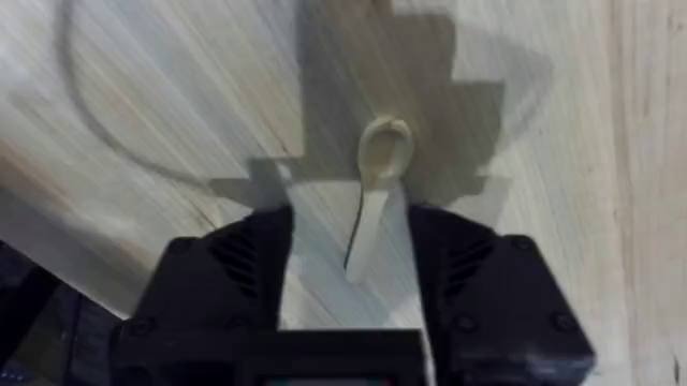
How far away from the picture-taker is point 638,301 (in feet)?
0.85

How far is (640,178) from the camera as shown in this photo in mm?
192

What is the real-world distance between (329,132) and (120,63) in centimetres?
8.7

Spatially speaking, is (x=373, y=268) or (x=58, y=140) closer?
(x=58, y=140)

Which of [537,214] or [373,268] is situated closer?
[537,214]

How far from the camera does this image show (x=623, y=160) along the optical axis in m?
0.19

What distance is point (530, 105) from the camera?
0.17m

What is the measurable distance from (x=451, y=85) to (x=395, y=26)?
34 mm

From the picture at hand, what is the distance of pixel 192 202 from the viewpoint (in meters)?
0.20

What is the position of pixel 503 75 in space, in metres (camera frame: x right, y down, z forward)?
(0.063, -0.045, 0.158)

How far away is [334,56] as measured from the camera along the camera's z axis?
153 millimetres

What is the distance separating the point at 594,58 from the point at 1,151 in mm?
259

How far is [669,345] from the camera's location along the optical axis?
0.971ft

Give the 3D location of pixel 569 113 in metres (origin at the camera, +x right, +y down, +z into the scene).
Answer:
(0.095, -0.032, 0.169)

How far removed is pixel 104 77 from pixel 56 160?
0.185ft

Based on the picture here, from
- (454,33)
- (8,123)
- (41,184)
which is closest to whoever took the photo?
(454,33)

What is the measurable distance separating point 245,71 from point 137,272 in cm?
15.3

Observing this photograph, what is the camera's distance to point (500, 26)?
14.5cm

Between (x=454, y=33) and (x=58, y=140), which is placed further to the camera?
(x=58, y=140)

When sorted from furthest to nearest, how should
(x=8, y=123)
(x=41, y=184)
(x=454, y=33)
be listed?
(x=41, y=184)
(x=8, y=123)
(x=454, y=33)

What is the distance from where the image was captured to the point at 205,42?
149 mm

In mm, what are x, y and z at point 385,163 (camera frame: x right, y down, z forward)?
(17, -11, 182)
